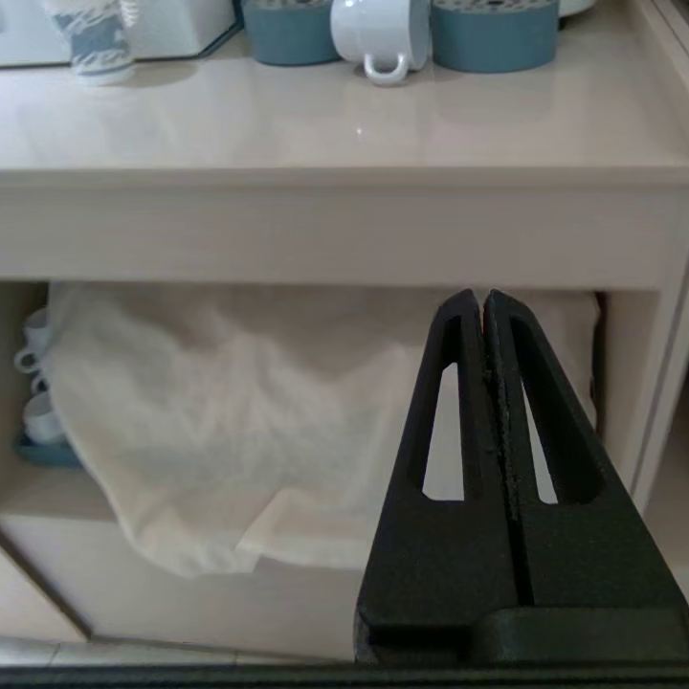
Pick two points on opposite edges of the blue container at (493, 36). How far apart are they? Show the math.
Physical span ≈ 10.9 cm
Edges: (433, 36), (556, 36)
Span in the image = 556 - 433 = 123 px
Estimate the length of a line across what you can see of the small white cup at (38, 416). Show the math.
Physical span ≈ 6.7 cm
Edges: (31, 398), (49, 443)
Span in the image = √((49 - 31)² + (443 - 398)²) = 48 px
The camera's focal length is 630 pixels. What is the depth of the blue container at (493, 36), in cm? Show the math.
Distance from the camera = focal length · physical span / span in the image = 630 · 10.9 / 123 = 55.8 cm
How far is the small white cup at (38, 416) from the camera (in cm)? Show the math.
Distance from the camera = focal length · physical span / span in the image = 630 · 6.7 / 48 = 87.9 cm
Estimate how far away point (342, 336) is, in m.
0.728
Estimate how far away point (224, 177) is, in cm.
43.9
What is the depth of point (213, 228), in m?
0.472
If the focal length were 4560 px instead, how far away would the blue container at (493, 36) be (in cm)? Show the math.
Distance from the camera = focal length · physical span / span in the image = 4560 · 10.9 / 123 = 404.1 cm
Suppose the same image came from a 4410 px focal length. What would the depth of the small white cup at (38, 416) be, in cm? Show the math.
Distance from the camera = focal length · physical span / span in the image = 4410 · 6.7 / 48 = 615.6 cm
